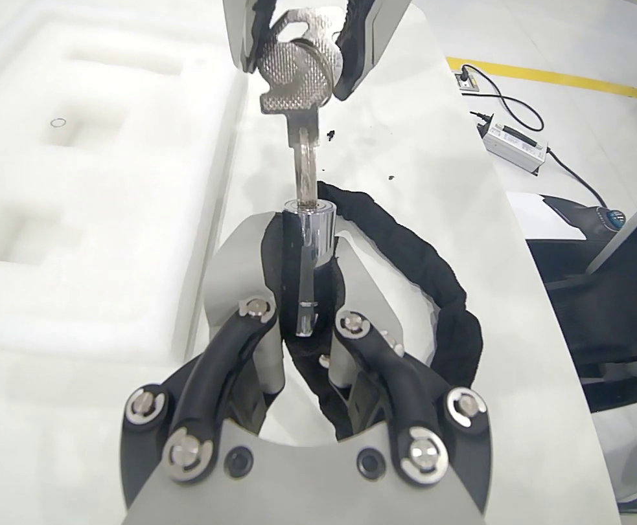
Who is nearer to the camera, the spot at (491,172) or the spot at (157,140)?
spot at (157,140)
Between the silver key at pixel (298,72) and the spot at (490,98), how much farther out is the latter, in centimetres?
129.8
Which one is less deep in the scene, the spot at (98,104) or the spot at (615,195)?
spot at (98,104)
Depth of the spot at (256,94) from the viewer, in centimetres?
30.6
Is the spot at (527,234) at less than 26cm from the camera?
no
